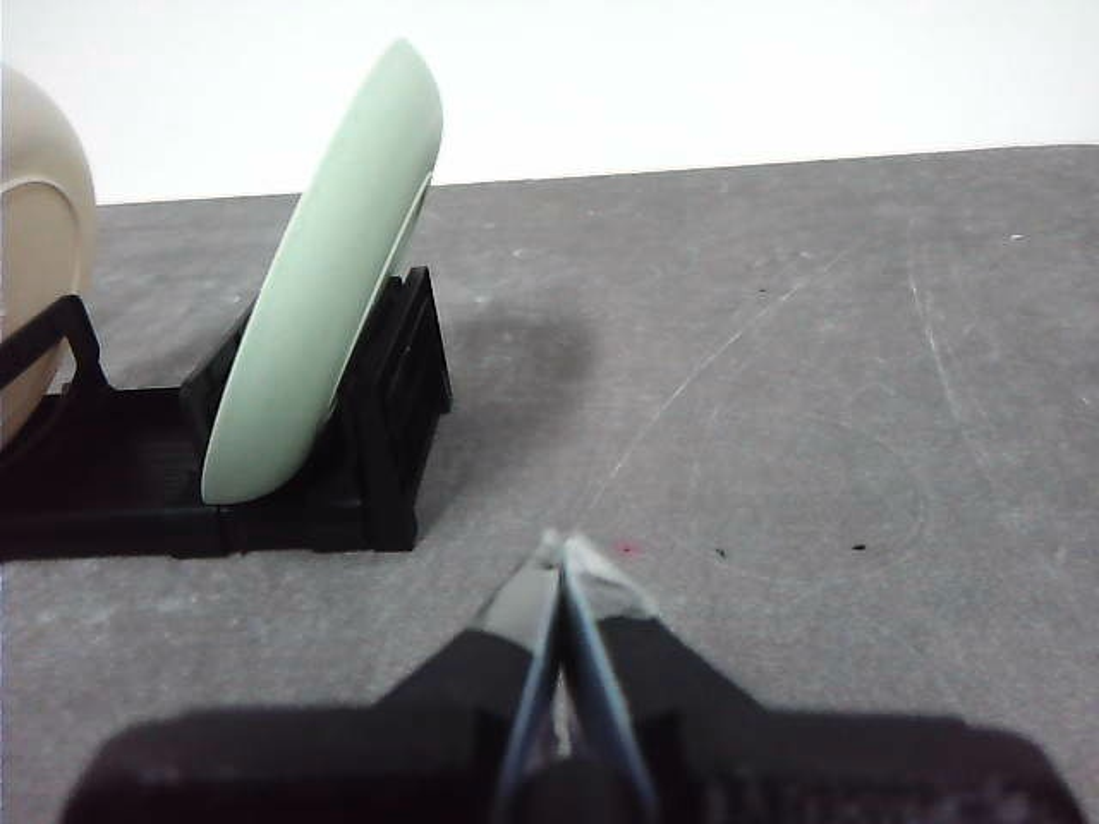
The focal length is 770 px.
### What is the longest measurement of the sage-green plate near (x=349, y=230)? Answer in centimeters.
16.7 cm

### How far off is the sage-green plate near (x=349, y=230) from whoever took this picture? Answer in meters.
0.233 m

